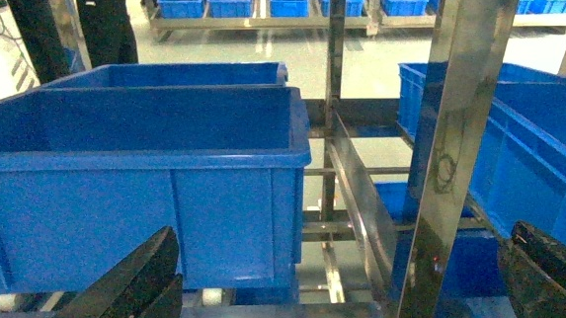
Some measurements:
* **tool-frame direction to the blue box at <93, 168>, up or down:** down
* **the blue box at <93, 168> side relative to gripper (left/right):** left
